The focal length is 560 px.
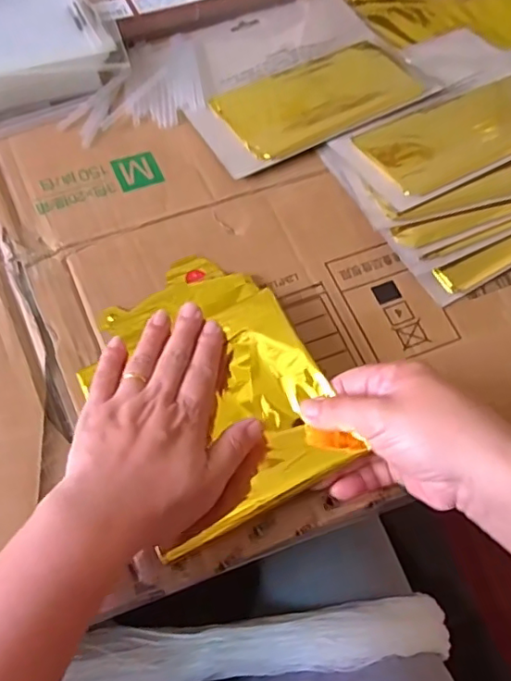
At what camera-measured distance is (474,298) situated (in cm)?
43.9

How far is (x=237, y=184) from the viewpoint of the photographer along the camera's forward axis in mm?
455

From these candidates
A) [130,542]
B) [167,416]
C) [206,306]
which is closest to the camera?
[130,542]

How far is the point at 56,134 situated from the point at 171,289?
0.168m

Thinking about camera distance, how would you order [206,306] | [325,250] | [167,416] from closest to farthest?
[167,416], [206,306], [325,250]

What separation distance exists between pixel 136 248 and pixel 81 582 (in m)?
0.249

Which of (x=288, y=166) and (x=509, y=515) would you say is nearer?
(x=509, y=515)

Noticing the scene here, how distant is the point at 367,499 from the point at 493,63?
389mm

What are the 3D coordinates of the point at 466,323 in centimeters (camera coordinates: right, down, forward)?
(15.0, -0.9, 42.7)

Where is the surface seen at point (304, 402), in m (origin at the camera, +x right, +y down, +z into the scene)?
(0.029, 0.040, 0.350)

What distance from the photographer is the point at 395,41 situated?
0.557 meters

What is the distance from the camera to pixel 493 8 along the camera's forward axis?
596mm

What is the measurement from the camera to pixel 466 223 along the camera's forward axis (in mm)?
439

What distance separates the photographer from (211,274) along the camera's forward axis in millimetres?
413

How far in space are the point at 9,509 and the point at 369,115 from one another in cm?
40.3

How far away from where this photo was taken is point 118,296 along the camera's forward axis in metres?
0.397

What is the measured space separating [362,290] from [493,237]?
0.104m

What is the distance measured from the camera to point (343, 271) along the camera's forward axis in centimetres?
43.4

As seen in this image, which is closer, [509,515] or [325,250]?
[509,515]

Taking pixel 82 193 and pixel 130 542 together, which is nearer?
pixel 130 542

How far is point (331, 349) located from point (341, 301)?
3.9 cm

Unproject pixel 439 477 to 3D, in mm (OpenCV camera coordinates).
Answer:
(95, 73, 293)

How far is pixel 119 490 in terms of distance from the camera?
27.9cm
